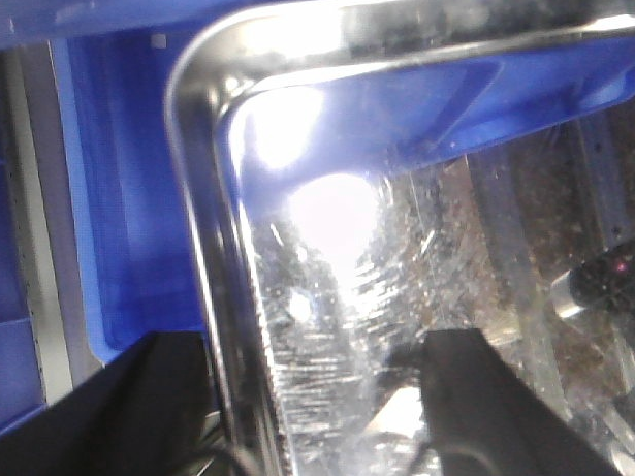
[request] So is the tray seen at <331, 300> further from the camera than 8 inches, would you say? Answer yes or no.
[reply] no
[request] Along the optical axis, what's the offset from the spot at pixel <409, 399> to the spot at pixel <530, 262> in inches?
[reply] 3.7 inches
[request] What's the camera depth reading for the spot at pixel <628, 113> in inches?
[reply] 9.4 inches
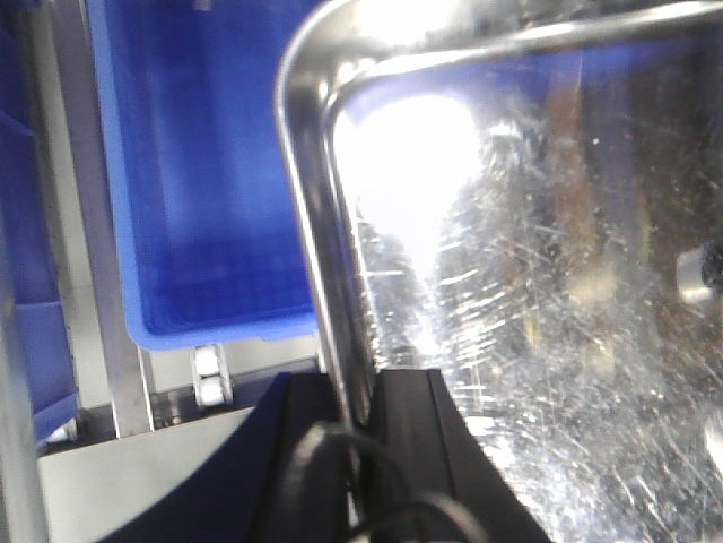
[request] So is the tray seen at <203, 171> further from the camera than 20 inches, would you say? Answer yes or no.
[reply] yes
[request] Along the optical axis, what's the offset from the spot at pixel <496, 43> to the spot at pixel <197, 175> in inches?
[reply] 20.2 inches
[request] What's the camera depth reading for the spot at pixel <704, 227> in inches?
[reply] 6.7 inches
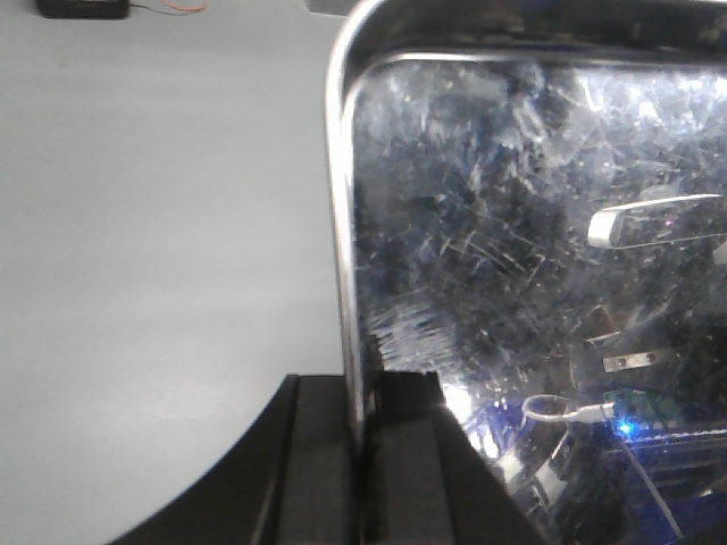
[request] So is the silver tray seen at <534, 227> further from the camera than 3.5 inches, would you say? Answer yes or no.
[reply] yes
[request] What's the camera depth reading for the spot at pixel <611, 338> in inches?
[reply] 7.2 inches
